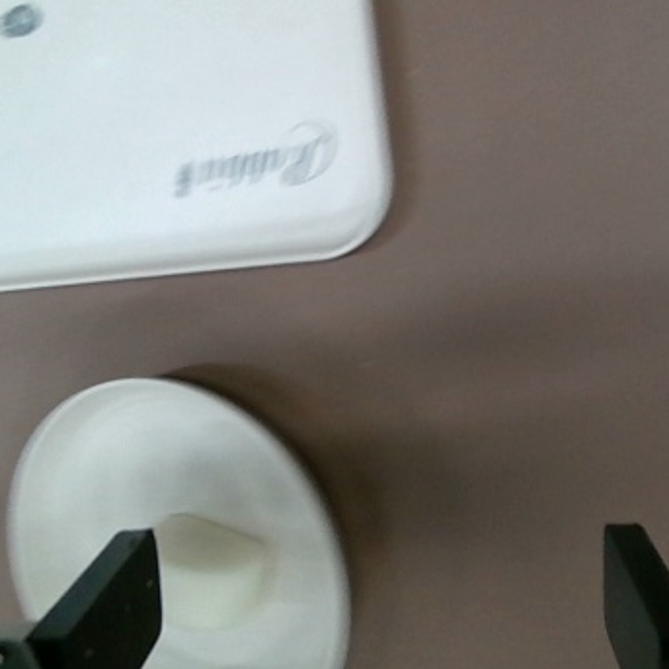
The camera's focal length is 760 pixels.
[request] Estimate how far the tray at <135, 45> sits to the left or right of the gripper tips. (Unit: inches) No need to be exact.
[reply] 5 in to the left
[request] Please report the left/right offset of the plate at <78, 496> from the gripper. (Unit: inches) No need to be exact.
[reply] 7 in to the left
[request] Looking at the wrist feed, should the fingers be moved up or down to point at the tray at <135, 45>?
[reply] up
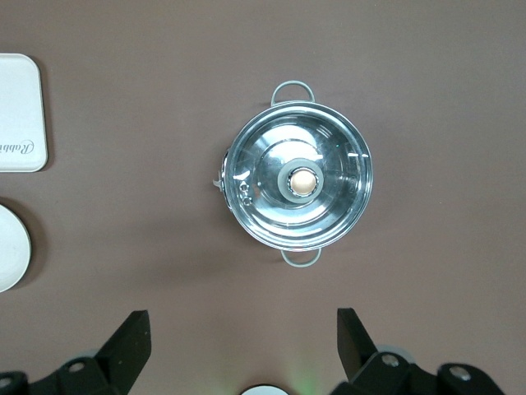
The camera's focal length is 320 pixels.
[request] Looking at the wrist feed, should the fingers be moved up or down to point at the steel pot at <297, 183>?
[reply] up
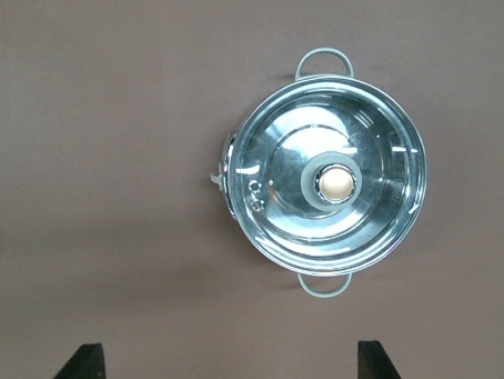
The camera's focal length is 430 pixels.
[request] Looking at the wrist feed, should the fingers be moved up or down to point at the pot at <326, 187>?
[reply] up
